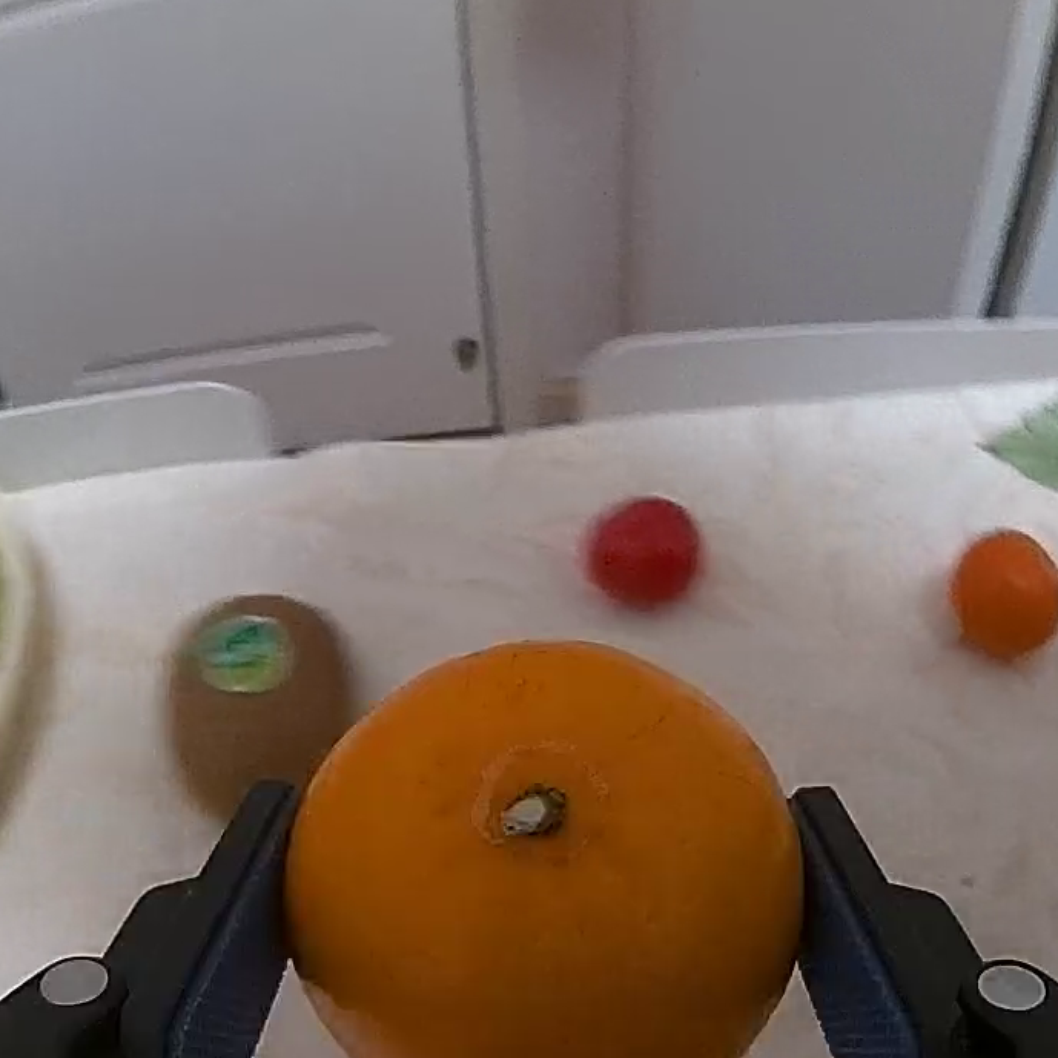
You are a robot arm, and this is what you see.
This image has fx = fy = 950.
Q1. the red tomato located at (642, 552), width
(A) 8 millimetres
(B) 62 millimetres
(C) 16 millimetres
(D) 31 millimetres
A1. (D) 31 millimetres

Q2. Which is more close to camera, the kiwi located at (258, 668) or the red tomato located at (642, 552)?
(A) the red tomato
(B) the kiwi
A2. (B) the kiwi

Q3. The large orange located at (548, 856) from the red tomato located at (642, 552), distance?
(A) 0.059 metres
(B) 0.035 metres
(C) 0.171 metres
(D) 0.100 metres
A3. (C) 0.171 metres

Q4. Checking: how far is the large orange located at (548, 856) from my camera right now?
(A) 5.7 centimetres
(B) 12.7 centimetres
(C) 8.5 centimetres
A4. (C) 8.5 centimetres

